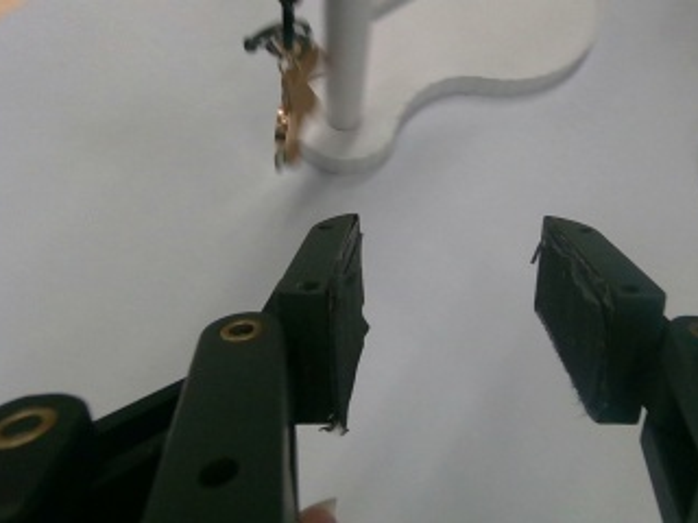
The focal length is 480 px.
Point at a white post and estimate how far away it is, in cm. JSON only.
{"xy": [352, 51], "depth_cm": 20.2}
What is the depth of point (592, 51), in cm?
31.5
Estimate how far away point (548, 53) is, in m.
0.291
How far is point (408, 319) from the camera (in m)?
0.241
